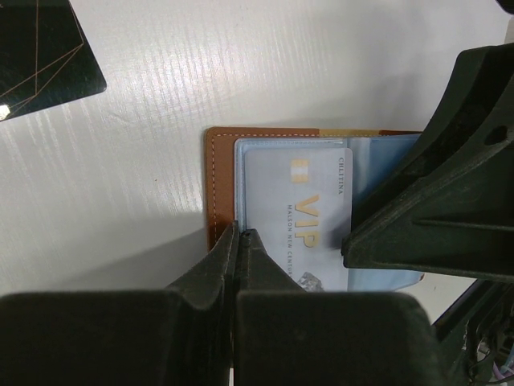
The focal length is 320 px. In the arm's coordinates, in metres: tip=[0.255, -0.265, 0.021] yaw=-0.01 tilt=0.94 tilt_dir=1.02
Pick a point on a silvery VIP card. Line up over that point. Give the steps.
Silvery VIP card: pixel (295, 217)
Going straight down, the gripper lands at: (236, 233)
Offset right in the image ≈ 0.025 m
Offset up in the image ≈ 0.008 m
Image right, in the arm's axes = (cos(yaw), sin(yaw)) = (cos(-0.01), sin(-0.01)) = (1.000, -0.010)
Image up, in the arm's axes = (-sin(yaw), cos(yaw)) = (0.010, 1.000)
Move = offset right * image right + offset up * image up = 0.025 * (1.000, -0.010) + 0.008 * (0.010, 1.000) = (0.025, 0.008) m
New position = tip + move = (0.255, -0.265) + (0.025, 0.008) = (0.280, -0.257) m
Distance to move = sqrt(0.025^2 + 0.008^2) = 0.026 m
Lined up to begin with (within 0.02 m)? 0.026 >= 0.02, so no
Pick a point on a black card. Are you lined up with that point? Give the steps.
Black card: pixel (36, 47)
Going straight down, the gripper lands at: (236, 233)
Offset right in the image ≈ -0.077 m
Offset up in the image ≈ 0.073 m
Image right, in the arm's axes = (cos(yaw), sin(yaw)) = (cos(-0.01), sin(-0.01)) = (1.000, -0.010)
Image up, in the arm's axes = (-sin(yaw), cos(yaw)) = (0.010, 1.000)
Move = offset right * image right + offset up * image up = -0.077 * (1.000, -0.010) + 0.073 * (0.010, 1.000) = (-0.076, 0.074) m
New position = tip + move = (0.255, -0.265) + (-0.076, 0.074) = (0.179, -0.191) m
Distance to move = sqrt((-0.076)^2 + 0.074^2) = 0.106 m
Lined up (within 0.02 m)? 0.106 >= 0.02, so no
